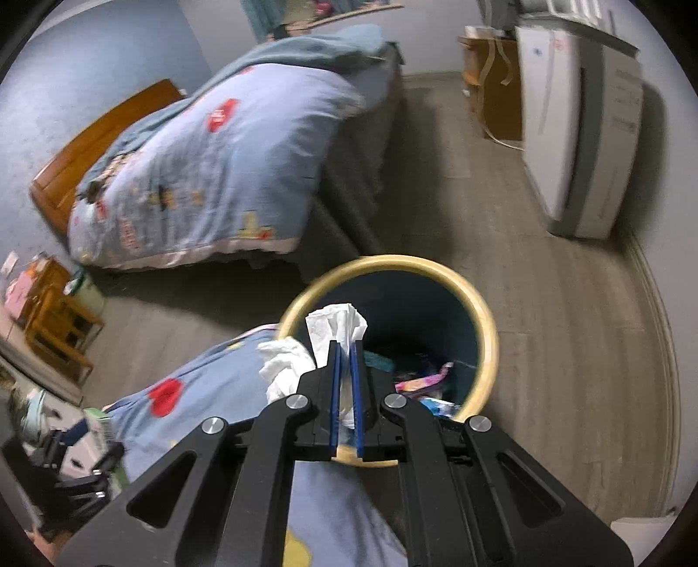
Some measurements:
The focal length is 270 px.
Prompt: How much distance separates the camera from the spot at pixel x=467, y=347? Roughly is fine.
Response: About 31 cm

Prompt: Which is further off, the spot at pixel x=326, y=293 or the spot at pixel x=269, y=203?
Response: The spot at pixel x=326, y=293

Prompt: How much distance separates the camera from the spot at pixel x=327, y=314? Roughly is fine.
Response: About 14 cm

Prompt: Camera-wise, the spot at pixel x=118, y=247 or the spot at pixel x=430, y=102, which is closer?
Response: The spot at pixel x=118, y=247

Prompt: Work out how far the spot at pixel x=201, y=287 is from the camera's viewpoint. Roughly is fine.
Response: About 89 cm

